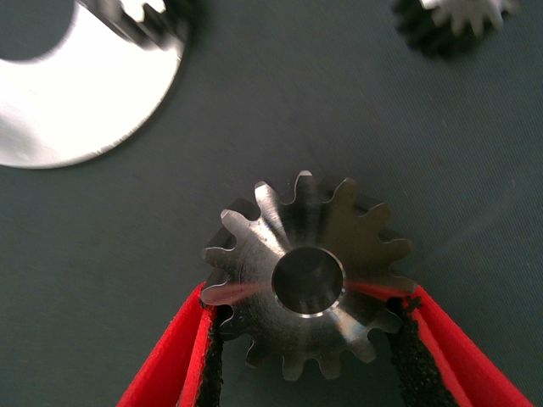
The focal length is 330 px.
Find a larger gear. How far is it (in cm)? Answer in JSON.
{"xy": [310, 275], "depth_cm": 7.5}
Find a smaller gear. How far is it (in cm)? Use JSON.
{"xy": [458, 22], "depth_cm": 12.3}
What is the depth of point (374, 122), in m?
0.146
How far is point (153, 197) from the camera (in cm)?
14.7
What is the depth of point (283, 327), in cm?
7.5
